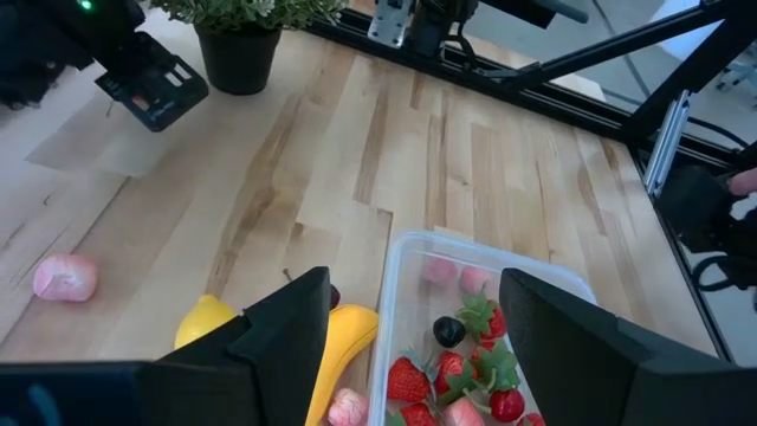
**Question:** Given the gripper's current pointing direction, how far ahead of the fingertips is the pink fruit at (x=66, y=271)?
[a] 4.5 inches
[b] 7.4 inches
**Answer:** [a] 4.5 inches

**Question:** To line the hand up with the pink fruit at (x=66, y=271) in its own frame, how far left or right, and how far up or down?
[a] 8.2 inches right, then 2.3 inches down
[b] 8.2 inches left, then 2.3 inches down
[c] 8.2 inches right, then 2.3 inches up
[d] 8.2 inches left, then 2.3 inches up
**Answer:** [b] 8.2 inches left, then 2.3 inches down

